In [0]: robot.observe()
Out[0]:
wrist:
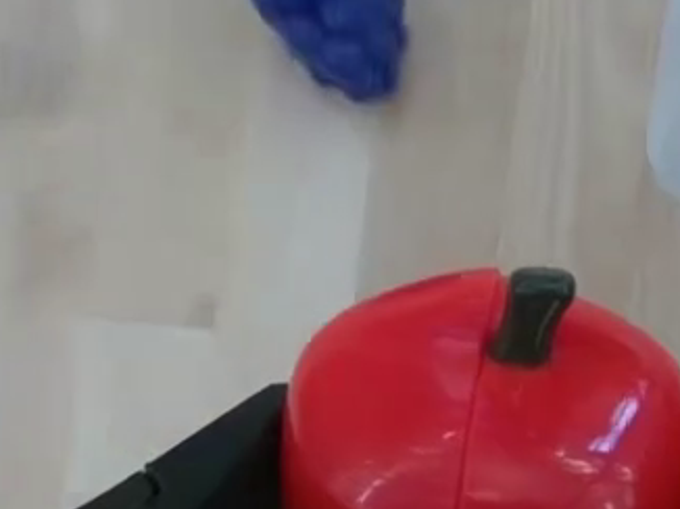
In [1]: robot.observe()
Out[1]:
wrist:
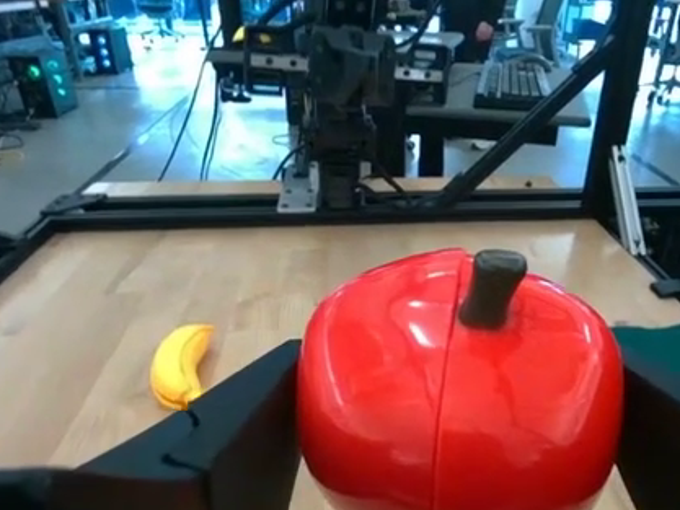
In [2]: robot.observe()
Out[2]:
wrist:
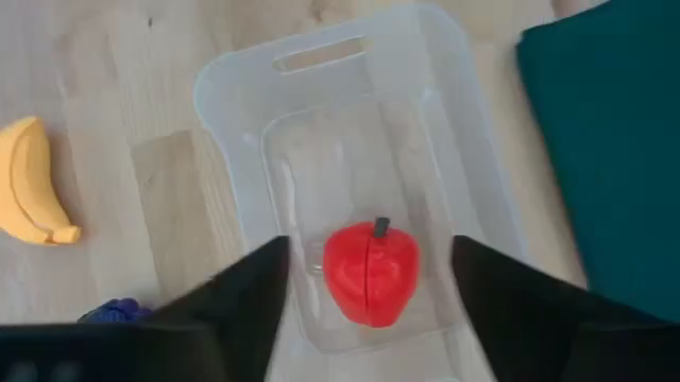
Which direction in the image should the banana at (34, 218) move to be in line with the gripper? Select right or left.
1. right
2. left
1
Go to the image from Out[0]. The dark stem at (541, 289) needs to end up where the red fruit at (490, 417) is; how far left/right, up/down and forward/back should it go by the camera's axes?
0.006 m left, then 0.015 m down, then 0.000 m back
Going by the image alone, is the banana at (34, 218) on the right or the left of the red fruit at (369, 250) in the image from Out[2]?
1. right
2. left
2
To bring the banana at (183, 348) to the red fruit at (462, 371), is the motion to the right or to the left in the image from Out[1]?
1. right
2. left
1
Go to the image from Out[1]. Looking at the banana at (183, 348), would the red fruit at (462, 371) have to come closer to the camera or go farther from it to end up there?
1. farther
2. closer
1
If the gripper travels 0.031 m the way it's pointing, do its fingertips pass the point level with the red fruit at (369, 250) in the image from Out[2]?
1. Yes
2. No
2
